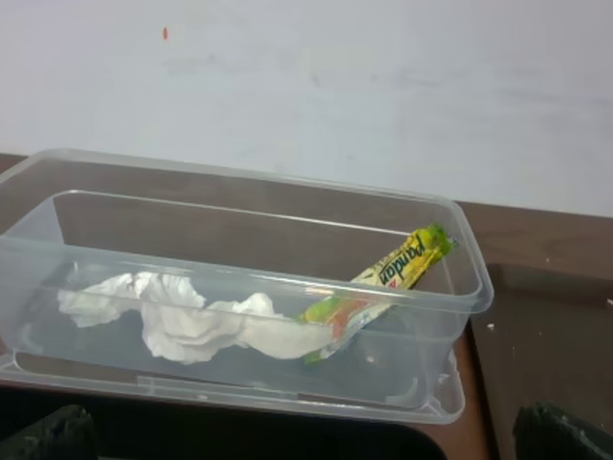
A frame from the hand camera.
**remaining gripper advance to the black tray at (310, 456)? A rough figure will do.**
5 inches

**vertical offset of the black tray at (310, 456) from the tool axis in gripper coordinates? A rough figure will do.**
down by 5 inches

